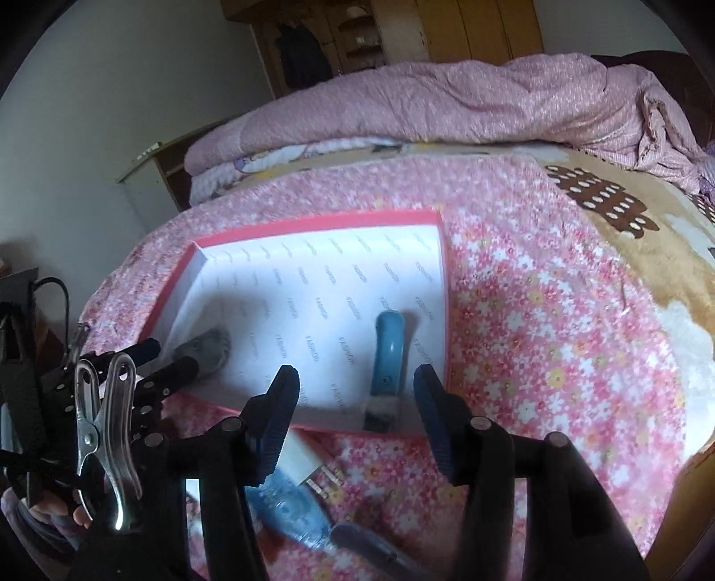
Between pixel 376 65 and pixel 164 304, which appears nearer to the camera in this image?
pixel 164 304

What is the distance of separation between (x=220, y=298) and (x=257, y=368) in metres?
0.099

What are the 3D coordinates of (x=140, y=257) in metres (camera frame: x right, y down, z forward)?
(-0.463, -0.093, 0.445)

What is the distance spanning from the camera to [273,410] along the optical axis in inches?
3.30

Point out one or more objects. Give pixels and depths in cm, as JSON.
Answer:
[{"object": "blue case", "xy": [290, 507], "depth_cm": 12.7}]

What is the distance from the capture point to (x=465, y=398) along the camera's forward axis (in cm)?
15.3

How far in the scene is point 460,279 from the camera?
0.206 m

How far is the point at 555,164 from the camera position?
0.398 meters

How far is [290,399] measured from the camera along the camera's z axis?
100 mm

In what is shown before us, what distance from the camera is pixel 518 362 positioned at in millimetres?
151

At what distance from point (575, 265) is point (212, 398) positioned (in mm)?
334

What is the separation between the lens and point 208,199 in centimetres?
77.2

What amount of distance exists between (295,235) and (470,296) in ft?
0.564

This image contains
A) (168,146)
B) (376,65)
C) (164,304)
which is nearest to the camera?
(164,304)

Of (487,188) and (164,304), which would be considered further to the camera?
(487,188)

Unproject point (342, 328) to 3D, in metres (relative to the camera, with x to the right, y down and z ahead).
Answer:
(-0.012, 0.020, 0.203)

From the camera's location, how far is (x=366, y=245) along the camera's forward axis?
24.8 centimetres

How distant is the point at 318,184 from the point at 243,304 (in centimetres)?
28.2
